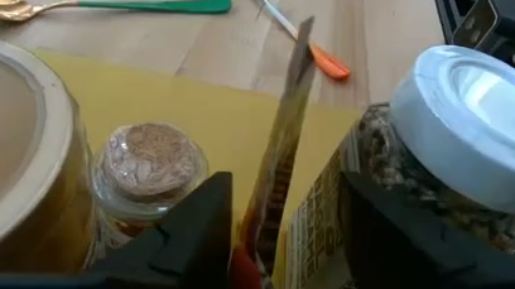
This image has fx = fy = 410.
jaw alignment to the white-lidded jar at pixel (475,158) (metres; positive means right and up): 0.03, 0.02
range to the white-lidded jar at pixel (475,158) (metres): 0.08
